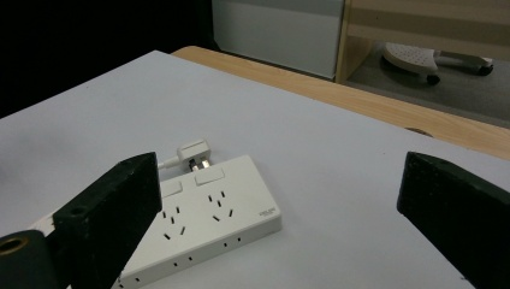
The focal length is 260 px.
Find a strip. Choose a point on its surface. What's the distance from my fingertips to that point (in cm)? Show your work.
Where the fingertips would meet: at (275, 164), depth ≈ 11.2 cm
Strip: at (205, 222), depth ≈ 22.9 cm
Ahead = object depth - fingertip depth = 22.9 - 11.2 = 11.7 cm
Right of the fingertips ≈ -5.2 cm
Down from the fingertips ≈ 5.9 cm
Straight-line distance = √(ahead² + right² + down²) = √(11.7² + (-5.2)² + 5.9²) = 14.1 cm
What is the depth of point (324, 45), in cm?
140.9
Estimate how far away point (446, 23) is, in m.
1.11
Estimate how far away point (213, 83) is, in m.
0.46
